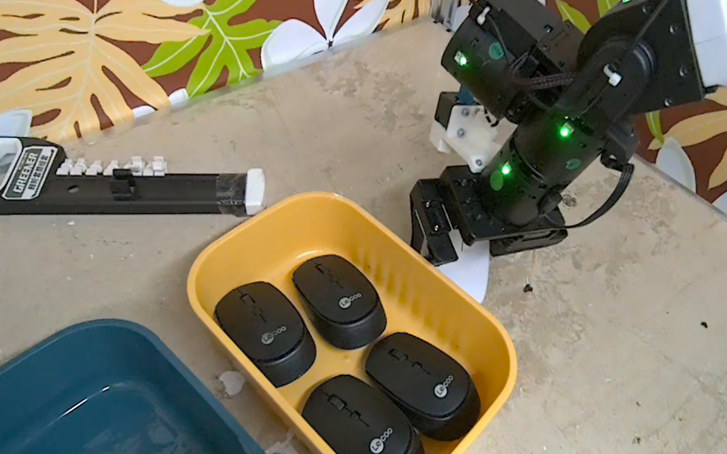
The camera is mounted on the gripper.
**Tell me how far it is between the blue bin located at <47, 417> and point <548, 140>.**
0.396 m.

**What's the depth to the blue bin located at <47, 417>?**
0.395 m.

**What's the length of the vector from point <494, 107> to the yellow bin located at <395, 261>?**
0.157 m.

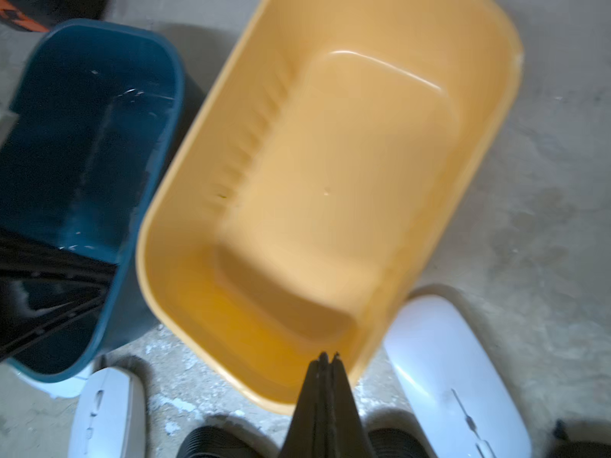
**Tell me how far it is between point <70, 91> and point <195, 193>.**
0.183 m.

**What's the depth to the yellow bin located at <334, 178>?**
0.207 m.

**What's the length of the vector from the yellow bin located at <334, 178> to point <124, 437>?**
0.258 m.

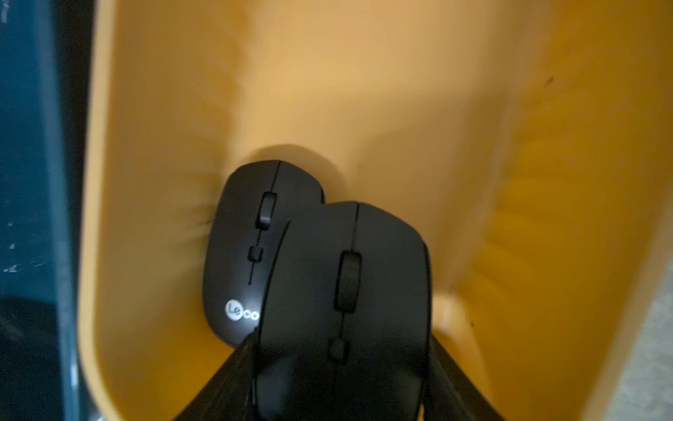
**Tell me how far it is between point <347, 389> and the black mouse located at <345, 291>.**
0.026 m.

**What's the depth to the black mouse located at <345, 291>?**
0.076 m.

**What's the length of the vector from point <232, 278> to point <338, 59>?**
0.114 m.

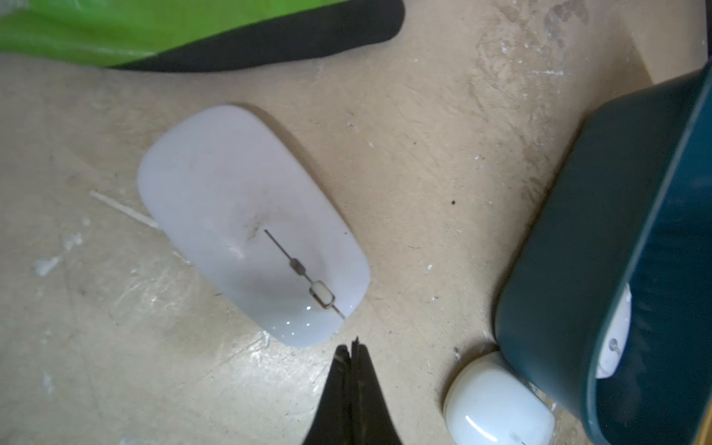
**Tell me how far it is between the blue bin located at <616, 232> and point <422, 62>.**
0.141 m.

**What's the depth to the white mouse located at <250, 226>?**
0.100 m.

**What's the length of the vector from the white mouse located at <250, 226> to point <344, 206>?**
0.053 m.

